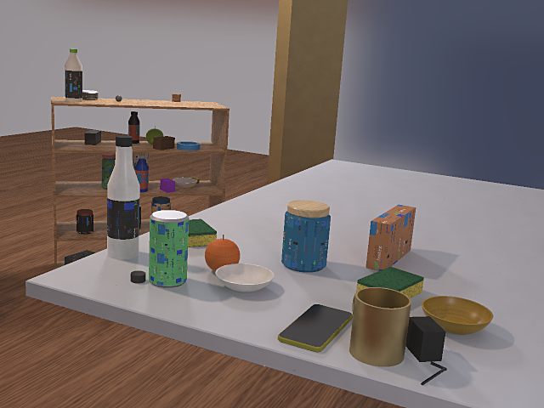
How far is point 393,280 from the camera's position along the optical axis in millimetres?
1094

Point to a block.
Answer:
[425, 339]

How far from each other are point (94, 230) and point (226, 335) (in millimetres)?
1965

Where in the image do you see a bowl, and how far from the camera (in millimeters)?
(244, 276), 1127 millimeters

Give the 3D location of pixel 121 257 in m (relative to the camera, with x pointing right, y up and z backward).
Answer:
(-0.287, -0.103, -1.188)

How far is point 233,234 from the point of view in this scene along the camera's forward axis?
1393 mm

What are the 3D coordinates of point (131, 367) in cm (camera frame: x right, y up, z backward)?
(-45.4, -52.8, -201.7)

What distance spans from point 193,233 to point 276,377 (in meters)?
0.907

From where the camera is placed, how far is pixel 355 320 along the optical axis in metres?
0.863

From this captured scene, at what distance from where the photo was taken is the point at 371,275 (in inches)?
43.58

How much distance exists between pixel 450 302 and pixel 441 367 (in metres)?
0.196

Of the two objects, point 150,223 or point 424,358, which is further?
point 150,223

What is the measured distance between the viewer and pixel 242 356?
0.901 metres

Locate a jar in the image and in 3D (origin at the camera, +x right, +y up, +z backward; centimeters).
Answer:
[306, 235], at (6.4, -5.9, -116.3)

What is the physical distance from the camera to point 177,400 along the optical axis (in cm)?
185.0

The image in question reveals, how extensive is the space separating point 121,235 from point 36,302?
146.4 centimetres

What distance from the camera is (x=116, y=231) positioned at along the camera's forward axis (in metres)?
1.175

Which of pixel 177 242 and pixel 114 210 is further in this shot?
pixel 114 210

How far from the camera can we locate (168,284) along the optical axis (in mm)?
1064

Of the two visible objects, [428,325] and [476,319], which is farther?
[476,319]
